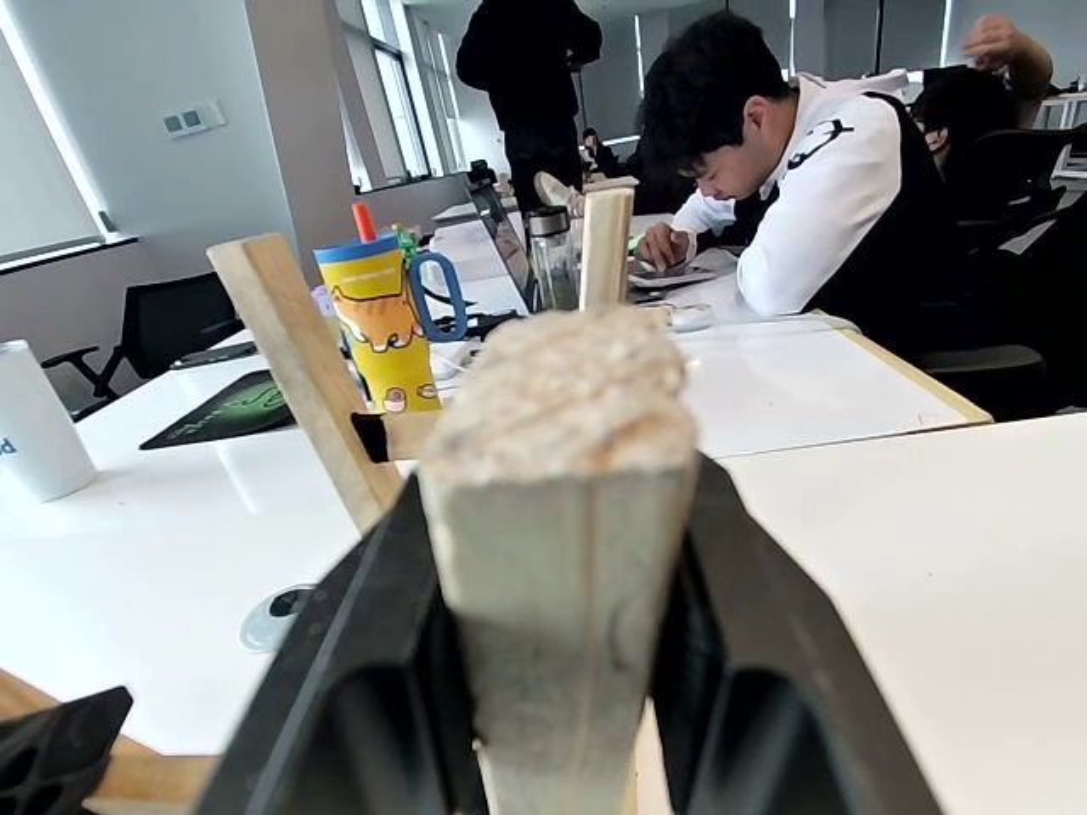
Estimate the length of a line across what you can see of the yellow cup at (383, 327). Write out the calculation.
Real size ≈ 7.4 cm
Endpoints: (350, 337), (418, 317)
Apparent size = sqrt((418 - 350)^2 + (337 - 317)^2) = 71 px
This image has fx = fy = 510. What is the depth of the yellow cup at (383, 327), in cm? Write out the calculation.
Depth = focal length * real size / apparent size = 510 * 7.4 / 71 = 53.2 cm
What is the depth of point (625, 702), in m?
0.069
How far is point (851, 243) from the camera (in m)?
0.698
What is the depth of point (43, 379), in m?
0.587
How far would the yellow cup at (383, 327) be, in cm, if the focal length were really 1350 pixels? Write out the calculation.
Depth = focal length * real size / apparent size = 1350 * 7.4 / 71 = 140.7 cm
